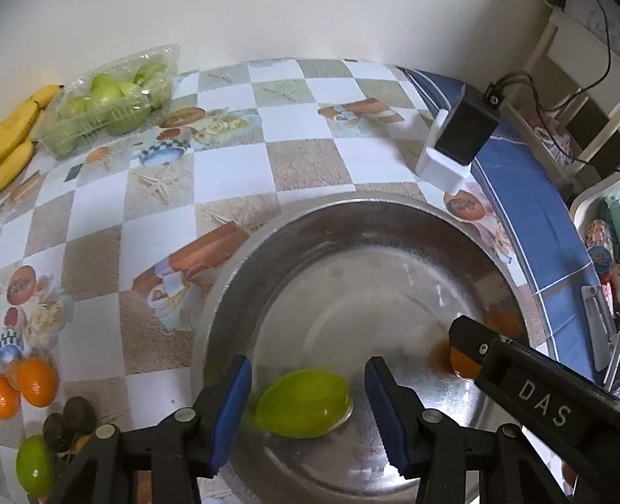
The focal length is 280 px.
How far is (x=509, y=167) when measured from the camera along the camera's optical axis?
0.295 m

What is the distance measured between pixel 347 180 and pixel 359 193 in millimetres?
53

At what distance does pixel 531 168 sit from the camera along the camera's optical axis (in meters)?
0.312

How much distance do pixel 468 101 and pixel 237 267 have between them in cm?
21.5

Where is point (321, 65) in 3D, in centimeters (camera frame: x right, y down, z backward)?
(1.6, -25.8, -32.4)

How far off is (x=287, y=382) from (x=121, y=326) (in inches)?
4.91

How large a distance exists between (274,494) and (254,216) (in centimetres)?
18.7

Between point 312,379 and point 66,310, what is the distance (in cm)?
19.7

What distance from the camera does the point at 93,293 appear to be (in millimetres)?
165

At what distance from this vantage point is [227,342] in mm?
146

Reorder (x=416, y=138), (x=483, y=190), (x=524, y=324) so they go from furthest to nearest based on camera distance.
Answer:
1. (x=416, y=138)
2. (x=483, y=190)
3. (x=524, y=324)

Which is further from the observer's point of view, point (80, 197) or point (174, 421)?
point (80, 197)

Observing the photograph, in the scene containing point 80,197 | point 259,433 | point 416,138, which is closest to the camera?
point 259,433

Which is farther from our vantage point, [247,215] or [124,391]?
[247,215]

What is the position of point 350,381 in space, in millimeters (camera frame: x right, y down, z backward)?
(26, 81, -162)

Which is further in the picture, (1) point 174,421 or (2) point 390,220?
(2) point 390,220

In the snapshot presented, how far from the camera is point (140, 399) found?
0.139 meters

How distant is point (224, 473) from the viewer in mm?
103

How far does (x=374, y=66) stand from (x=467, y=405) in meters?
0.426

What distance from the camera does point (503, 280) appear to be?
0.175m

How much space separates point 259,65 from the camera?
314mm

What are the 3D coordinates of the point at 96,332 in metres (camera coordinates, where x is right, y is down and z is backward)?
(-0.155, 0.053, -0.153)

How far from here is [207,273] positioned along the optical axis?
0.183 m
